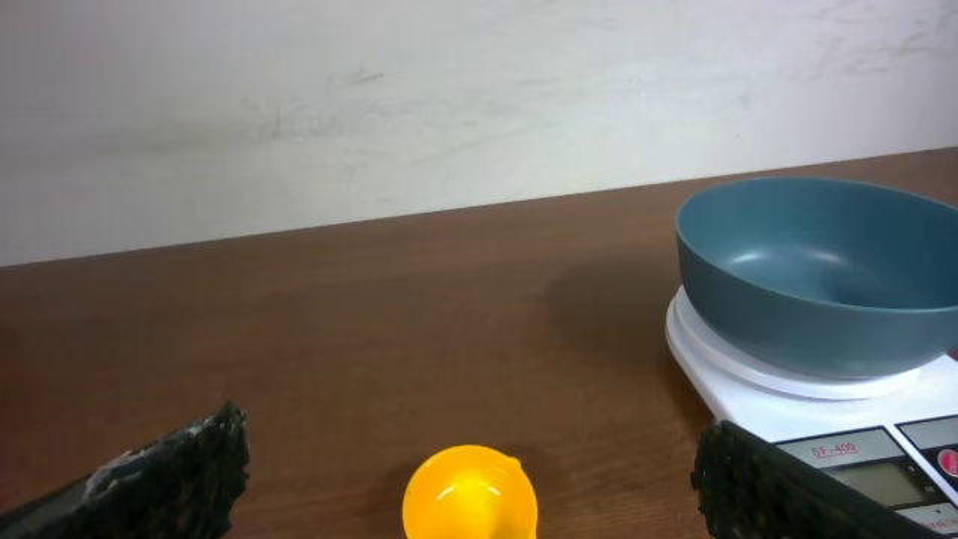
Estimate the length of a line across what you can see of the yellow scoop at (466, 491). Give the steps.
Physical size ≈ 6.4 cm
Endpoints: (404, 491), (533, 491)
Apparent size = 533 - 404 = 129 px
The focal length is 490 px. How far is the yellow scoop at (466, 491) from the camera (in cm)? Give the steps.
Depth = focal length × physical size / apparent size = 490 × 6.4 / 129 = 24.3 cm
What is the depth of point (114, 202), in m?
0.581
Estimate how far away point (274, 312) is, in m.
0.458
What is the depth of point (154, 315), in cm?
47.6
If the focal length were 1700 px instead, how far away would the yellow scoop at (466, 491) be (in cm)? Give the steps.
Depth = focal length × physical size / apparent size = 1700 × 6.4 / 129 = 84.3 cm
